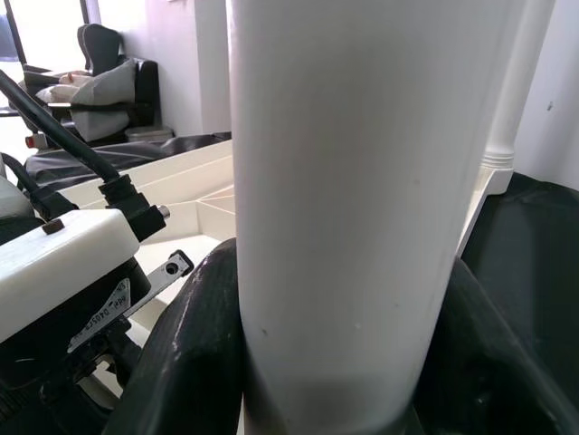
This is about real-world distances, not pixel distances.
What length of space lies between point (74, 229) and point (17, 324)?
27 millimetres

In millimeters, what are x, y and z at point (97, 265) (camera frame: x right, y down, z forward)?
(-51, 14, 97)

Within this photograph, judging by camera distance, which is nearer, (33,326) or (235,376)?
(235,376)

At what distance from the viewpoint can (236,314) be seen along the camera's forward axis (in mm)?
61

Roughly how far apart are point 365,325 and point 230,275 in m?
0.03

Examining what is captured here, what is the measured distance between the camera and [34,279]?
8.6 centimetres

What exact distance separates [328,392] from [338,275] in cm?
2.0

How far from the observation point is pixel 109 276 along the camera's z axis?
102 millimetres

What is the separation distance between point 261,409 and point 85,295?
6.2 cm

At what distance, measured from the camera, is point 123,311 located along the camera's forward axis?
0.11m

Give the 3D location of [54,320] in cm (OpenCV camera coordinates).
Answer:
(-5.9, 2.7, 9.3)

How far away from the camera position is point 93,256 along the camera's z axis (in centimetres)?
9.7

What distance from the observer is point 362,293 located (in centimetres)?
5.3

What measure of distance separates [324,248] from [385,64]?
26mm

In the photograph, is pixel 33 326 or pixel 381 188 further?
pixel 33 326

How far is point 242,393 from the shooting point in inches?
2.53

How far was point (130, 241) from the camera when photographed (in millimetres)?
107

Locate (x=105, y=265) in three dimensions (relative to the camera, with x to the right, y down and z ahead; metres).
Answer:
(-0.050, 0.014, 0.099)

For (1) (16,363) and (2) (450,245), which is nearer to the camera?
(2) (450,245)

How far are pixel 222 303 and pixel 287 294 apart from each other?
0.042 ft

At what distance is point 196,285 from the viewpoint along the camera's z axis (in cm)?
6.4
